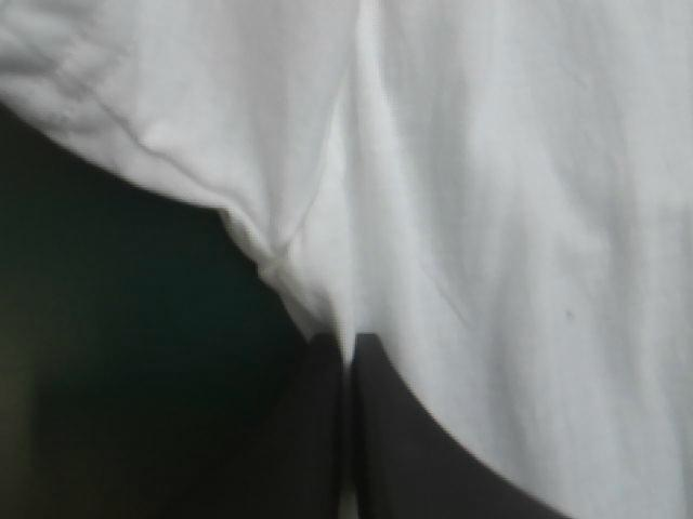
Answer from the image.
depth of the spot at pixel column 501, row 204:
0.132 metres.
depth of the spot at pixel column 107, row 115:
0.109 metres.
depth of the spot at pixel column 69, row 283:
0.109 metres.
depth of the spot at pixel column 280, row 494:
0.063 metres.
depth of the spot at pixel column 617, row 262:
0.142 metres.
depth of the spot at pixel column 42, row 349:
0.109 metres.
